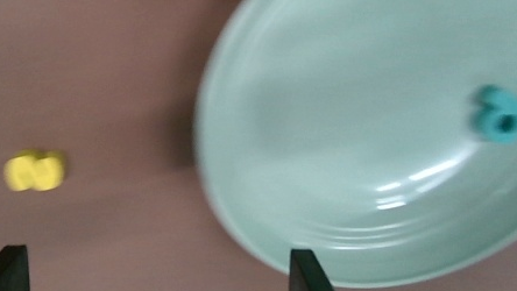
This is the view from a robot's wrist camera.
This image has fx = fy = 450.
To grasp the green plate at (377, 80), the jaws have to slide right.
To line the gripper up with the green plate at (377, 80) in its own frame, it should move 10.1 cm to the right and 6.0 cm up.
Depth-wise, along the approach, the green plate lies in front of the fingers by 6.0 cm.
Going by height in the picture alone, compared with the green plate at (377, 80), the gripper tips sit lower.
